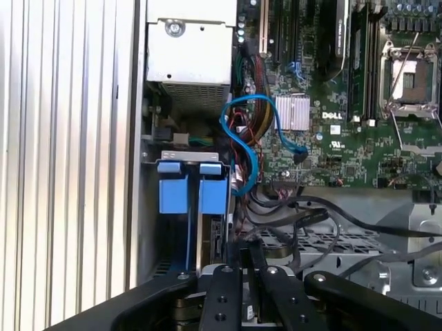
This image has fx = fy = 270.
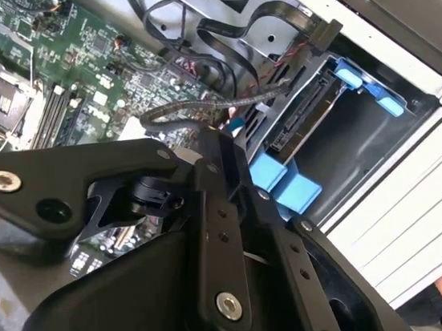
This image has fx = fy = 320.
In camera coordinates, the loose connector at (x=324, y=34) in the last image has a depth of 14 cm.
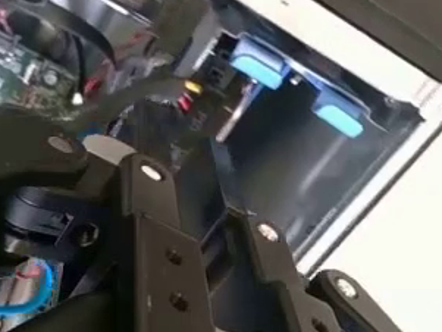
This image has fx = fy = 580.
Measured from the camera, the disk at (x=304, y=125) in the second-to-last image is 21 cm away.
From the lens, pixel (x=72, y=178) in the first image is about 36 cm away.
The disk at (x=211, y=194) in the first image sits 21 cm from the camera.
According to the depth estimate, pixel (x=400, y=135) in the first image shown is 36 cm from the camera.
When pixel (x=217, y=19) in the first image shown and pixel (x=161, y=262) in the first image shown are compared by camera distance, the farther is pixel (x=161, y=262) in the first image shown.
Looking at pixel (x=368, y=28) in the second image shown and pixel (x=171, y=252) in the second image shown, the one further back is pixel (x=368, y=28) in the second image shown.
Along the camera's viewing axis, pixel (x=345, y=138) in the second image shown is 27 cm out.
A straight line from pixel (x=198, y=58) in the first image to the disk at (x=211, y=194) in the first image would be 10 cm long.
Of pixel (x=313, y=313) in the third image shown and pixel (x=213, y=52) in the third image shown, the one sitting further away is pixel (x=213, y=52) in the third image shown.
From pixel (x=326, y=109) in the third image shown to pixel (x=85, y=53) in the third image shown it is 17 cm.
